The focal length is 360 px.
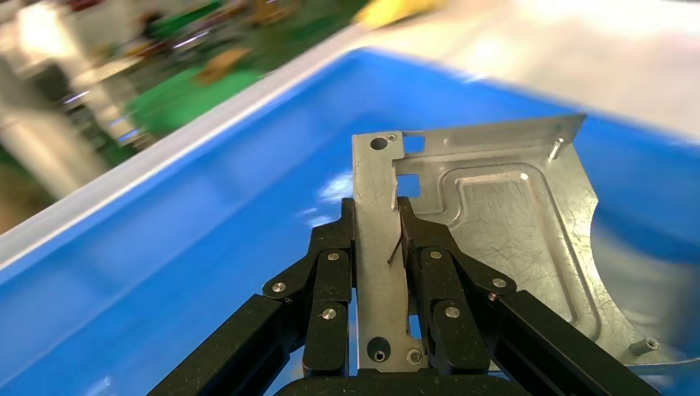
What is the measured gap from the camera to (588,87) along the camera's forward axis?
41.0 centimetres

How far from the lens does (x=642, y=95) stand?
0.39 meters

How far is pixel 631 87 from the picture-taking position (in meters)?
0.40

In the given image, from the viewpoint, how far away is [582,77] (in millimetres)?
423

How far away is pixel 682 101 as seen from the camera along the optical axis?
36.8 cm

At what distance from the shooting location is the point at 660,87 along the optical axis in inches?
15.26

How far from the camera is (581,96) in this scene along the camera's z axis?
401 mm
